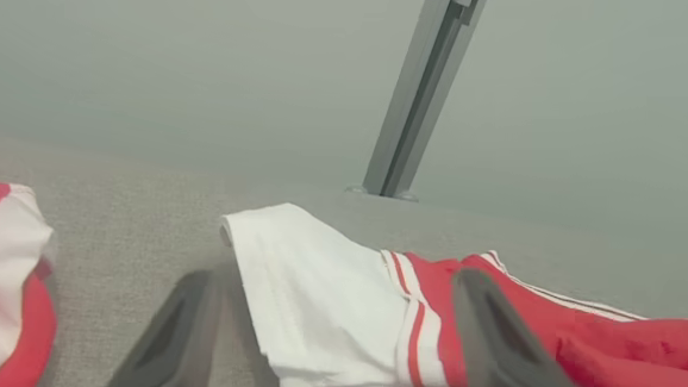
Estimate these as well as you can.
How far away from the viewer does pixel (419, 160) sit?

76.9 cm

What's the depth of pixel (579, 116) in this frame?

77.7 cm

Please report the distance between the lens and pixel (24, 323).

19.9 cm

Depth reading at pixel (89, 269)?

26.4 cm

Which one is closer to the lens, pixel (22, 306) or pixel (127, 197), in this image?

pixel (22, 306)

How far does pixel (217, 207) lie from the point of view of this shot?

35.5 cm

